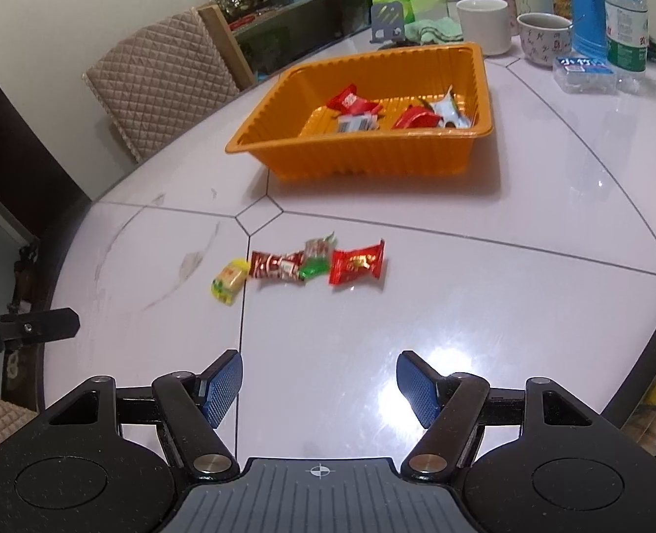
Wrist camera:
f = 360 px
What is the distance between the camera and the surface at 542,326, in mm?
229 mm
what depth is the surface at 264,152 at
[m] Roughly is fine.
0.37 m
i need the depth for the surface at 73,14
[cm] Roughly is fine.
84 cm
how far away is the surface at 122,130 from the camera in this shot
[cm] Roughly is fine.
103 cm
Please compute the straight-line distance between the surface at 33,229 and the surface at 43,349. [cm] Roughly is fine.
290 cm
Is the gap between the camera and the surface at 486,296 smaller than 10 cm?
no
